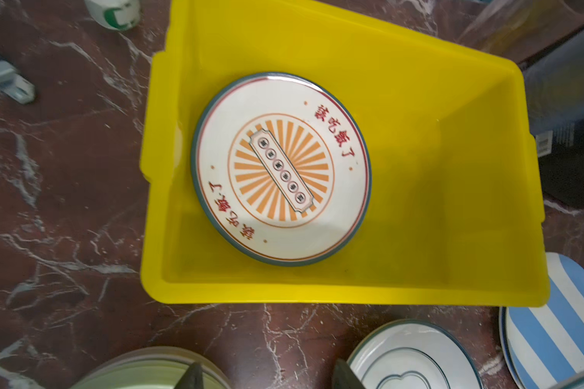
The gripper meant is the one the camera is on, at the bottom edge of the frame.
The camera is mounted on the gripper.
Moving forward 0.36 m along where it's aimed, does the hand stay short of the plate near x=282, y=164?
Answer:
nope
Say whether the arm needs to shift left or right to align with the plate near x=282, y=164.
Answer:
Right for the plate near x=282, y=164.
